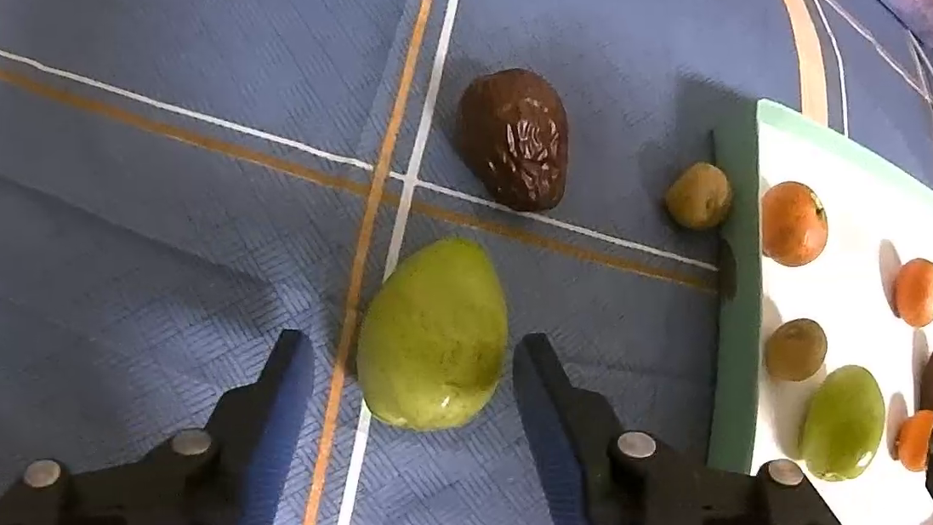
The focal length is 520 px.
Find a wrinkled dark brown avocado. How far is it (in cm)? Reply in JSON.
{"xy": [514, 137], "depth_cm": 14.8}
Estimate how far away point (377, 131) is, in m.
0.166
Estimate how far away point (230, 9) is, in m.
0.168
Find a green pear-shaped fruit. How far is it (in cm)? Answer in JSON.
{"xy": [431, 346], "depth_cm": 11.9}
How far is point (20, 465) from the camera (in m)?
0.112
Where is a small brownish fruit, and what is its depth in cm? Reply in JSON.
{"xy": [698, 194], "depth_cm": 16.6}
